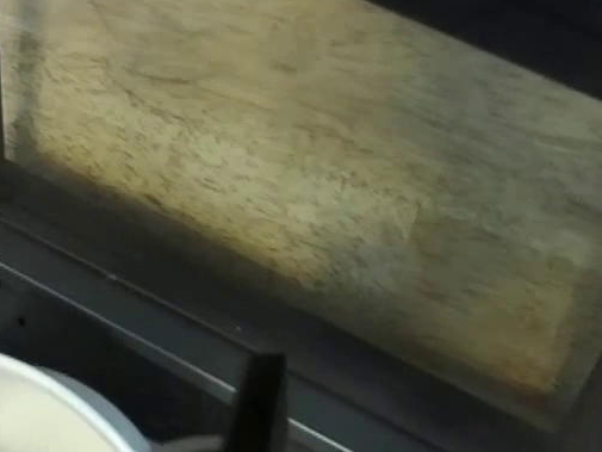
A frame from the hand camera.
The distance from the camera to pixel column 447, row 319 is 33.7 cm.
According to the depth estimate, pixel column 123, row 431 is 27.3 cm from the camera.
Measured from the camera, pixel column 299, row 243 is 35.4 cm away.
